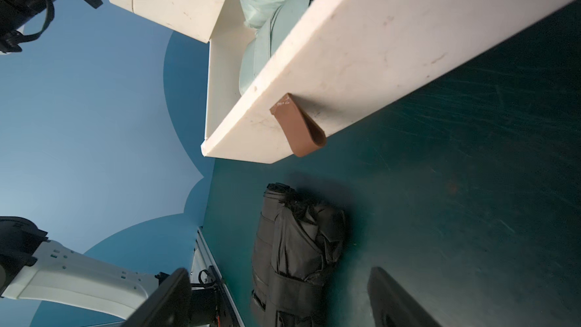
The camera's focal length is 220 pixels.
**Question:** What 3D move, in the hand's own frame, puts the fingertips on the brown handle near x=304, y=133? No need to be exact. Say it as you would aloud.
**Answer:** right two centimetres, up five centimetres and forward five centimetres

